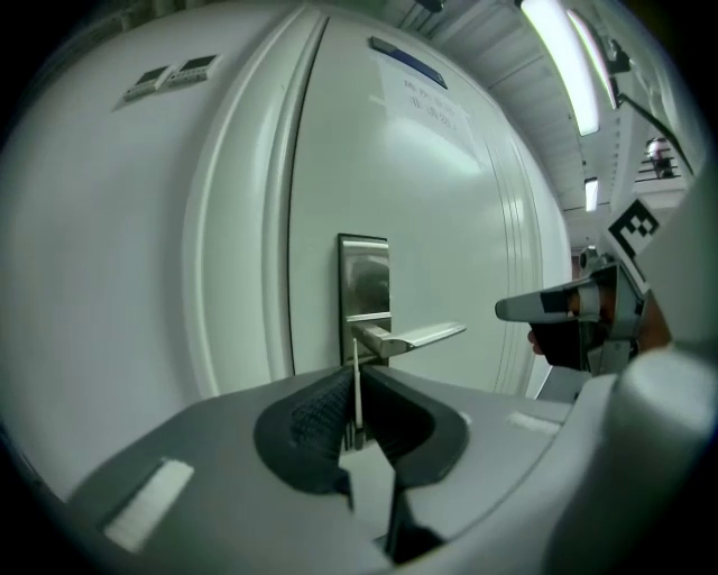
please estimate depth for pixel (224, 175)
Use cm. 12.8 centimeters.
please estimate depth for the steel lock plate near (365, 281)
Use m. 0.200 meters.
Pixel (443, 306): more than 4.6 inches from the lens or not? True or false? True.
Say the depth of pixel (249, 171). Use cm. 14.2 centimeters.
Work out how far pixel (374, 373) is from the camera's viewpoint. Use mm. 92 millimeters.
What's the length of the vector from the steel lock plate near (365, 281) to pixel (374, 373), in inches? 4.8 inches.
